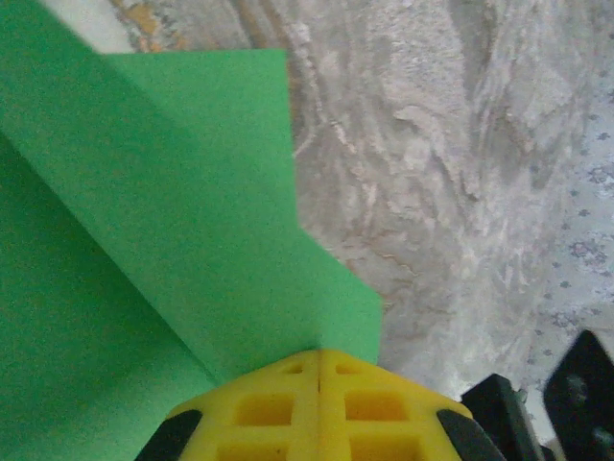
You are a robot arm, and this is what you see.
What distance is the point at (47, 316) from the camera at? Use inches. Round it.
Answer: 3 in
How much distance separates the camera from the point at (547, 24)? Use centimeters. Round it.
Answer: 27 cm
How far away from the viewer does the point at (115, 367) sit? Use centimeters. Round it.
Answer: 9 cm
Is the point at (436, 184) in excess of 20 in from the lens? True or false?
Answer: false
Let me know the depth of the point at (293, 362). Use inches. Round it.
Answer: 3 in
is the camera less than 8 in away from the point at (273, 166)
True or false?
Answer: true
